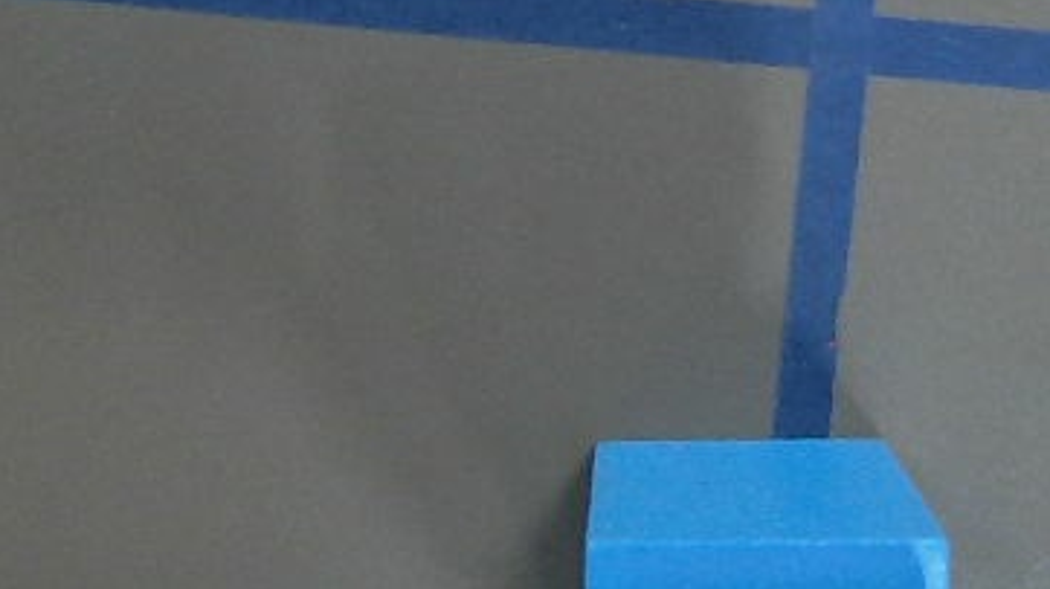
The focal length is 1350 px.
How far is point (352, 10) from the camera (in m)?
0.22
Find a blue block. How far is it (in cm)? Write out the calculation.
Pixel: (700, 526)
Edges: (589, 527), (937, 524)
Size in pixels = √((937 - 589)² + (527 - 524)²) = 348 px
Real size ≈ 5.0 cm
Depth = focal length × real size / size in pixels = 1350 × 5.0 / 348 = 19.4 cm
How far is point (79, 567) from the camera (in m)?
0.23
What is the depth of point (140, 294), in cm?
22.3
